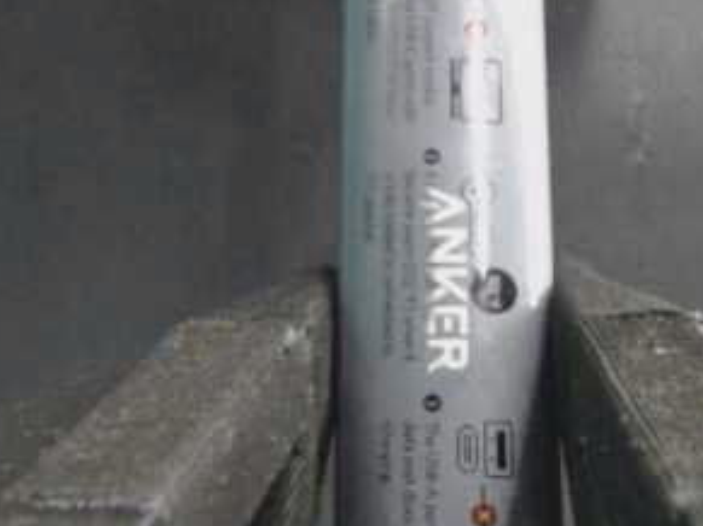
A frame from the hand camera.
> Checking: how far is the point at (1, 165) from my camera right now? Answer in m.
0.222 meters.
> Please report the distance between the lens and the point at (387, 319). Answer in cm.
14.7 centimeters.
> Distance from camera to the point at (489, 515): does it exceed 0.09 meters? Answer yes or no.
Yes.
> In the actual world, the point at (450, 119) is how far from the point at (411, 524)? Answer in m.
0.039 meters.
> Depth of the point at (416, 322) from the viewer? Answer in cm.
14.6 centimeters.
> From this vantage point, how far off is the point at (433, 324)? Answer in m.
0.146 meters.
